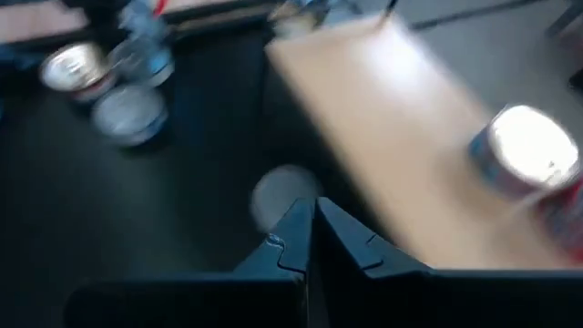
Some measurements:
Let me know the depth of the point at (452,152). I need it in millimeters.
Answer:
327 mm
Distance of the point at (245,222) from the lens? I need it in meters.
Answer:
0.40 m
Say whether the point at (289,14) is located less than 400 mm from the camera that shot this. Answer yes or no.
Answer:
No
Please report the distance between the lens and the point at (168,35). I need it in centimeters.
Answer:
52 cm
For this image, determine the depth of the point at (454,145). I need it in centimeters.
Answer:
33 cm
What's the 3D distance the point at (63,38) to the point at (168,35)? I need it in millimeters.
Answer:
174 mm
